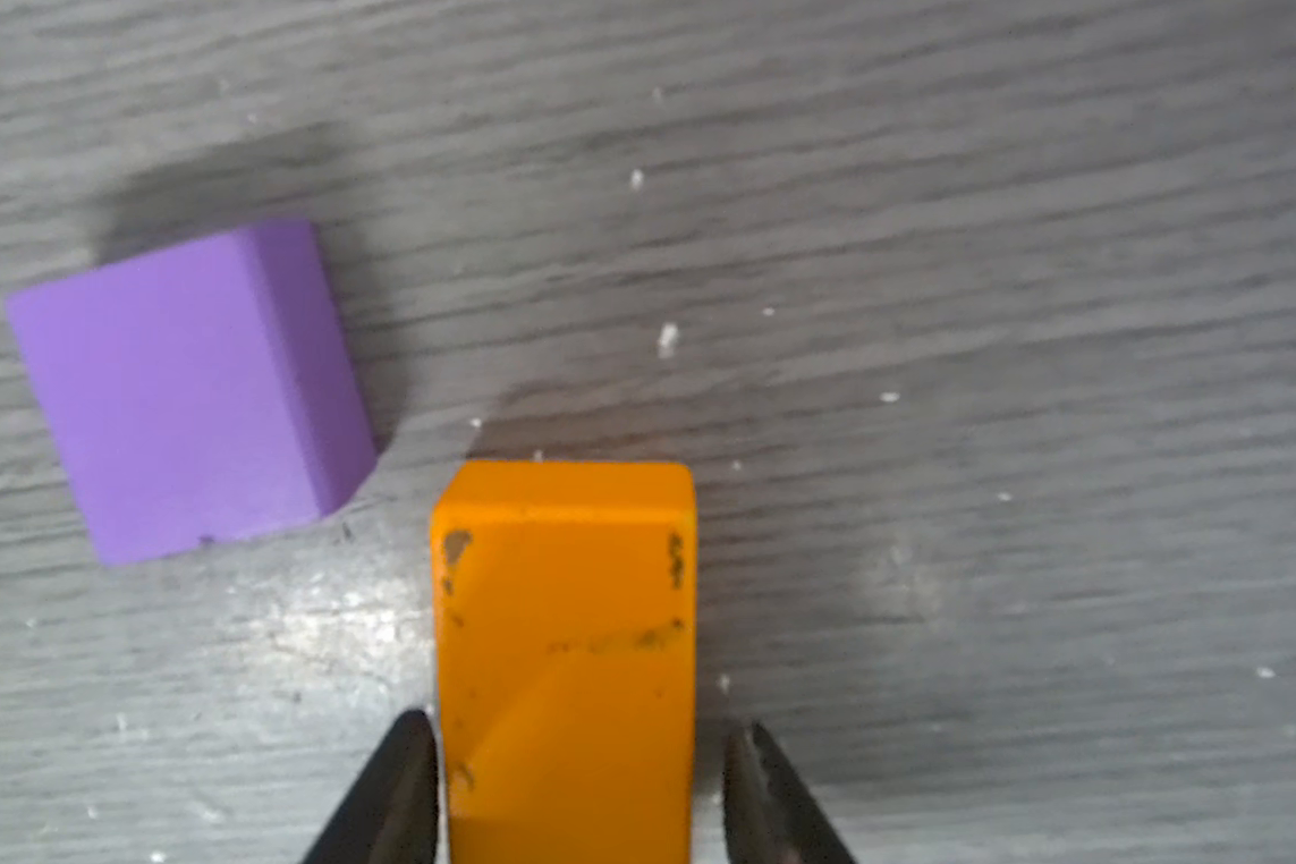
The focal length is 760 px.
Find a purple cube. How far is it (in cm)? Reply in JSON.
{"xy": [187, 357], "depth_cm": 7.9}
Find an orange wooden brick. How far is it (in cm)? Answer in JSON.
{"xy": [565, 547], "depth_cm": 7.8}
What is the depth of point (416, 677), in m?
0.100
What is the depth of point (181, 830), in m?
0.110
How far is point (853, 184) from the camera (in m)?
0.085
